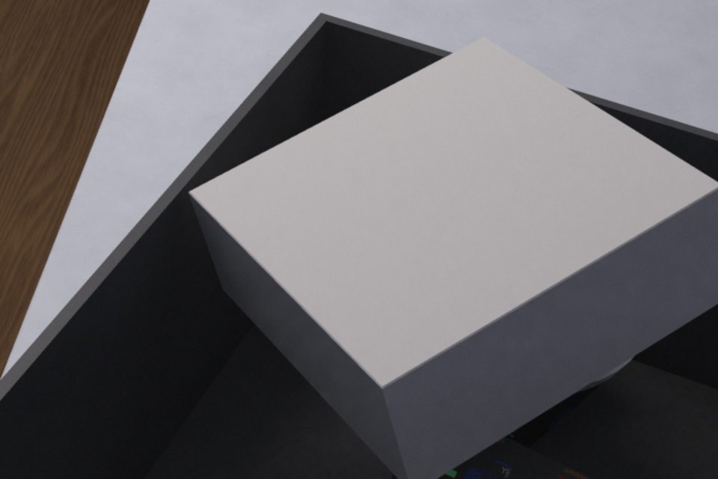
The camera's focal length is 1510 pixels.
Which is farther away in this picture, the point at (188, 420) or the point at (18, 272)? point at (18, 272)
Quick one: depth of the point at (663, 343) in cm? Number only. 113.4
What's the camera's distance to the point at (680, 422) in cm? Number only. 111.0
